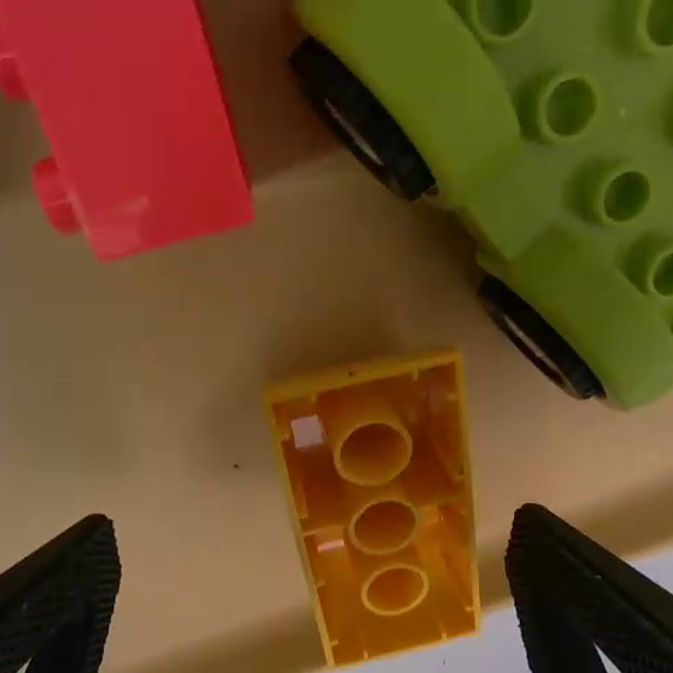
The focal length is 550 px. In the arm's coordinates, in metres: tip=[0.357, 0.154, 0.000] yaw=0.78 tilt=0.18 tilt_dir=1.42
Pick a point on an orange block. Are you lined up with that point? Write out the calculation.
Orange block: at (384, 521)
Going straight down, the gripper lands at: (312, 533)
Gap right in the picture ≈ 0.014 m
Gap up in the picture ≈ -0.003 m
Picture right, in the arm's axes = (cos(yaw), sin(yaw)) = (cos(0.78), sin(0.78)) = (0.711, 0.703)
Picture up, in the arm's axes = (-sin(yaw), cos(yaw)) = (-0.703, 0.711)
Move = gap right · picture right + gap up · picture up = 0.014 · (0.711, 0.703) + (-0.003) · (-0.703, 0.711) = (0.012, 0.008) m
New position = tip + move = (0.357, 0.154) + (0.012, 0.008) = (0.369, 0.162) m
Length of the move = √(0.012² + 0.008²) = 0.014 m
Lined up (within 0.02 m)? 0.014 < 0.02, so yes
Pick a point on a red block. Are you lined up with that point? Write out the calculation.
Red block: at (138, 118)
Going straight down, the gripper lands at: (312, 533)
Gap right in the picture ≈ -0.020 m
Gap up in the picture ≈ 0.068 m
Picture right, in the arm's axes = (cos(yaw), sin(yaw)) = (cos(0.78), sin(0.78)) = (0.711, 0.703)
Picture up, in the arm's axes = (-sin(yaw), cos(yaw)) = (-0.703, 0.711)
Move = gap right · picture right + gap up · picture up = -0.020 · (0.711, 0.703) + 0.068 · (-0.703, 0.711) = (-0.062, 0.034) m
New position = tip + move = (0.357, 0.154) + (-0.062, 0.034) = (0.295, 0.188) m
Length of the move = √((-0.062)² + 0.034²) = 0.071 m
Lined up (within 0.02 m)? 0.071 ≥ 0.02, so no
